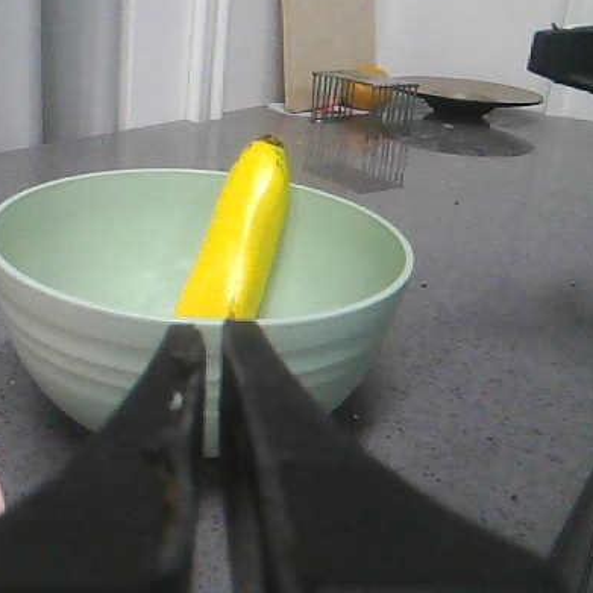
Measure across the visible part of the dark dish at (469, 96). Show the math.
Actual size: about 7.6 cm
Opposite edges: (466, 122), (469, 79)
Size in the image = sqrt((469 - 466)^2 + (122 - 79)^2) = 43 px
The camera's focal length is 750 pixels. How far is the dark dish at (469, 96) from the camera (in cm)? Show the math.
Depth = focal length * actual size / size in the image = 750 * 7.6 / 43 = 132.6 cm
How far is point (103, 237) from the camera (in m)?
0.43
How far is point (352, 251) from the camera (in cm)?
39.5
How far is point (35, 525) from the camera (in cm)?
6.1
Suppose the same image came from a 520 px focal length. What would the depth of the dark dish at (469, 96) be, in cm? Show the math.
Depth = focal length * actual size / size in the image = 520 * 7.6 / 43 = 91.9 cm
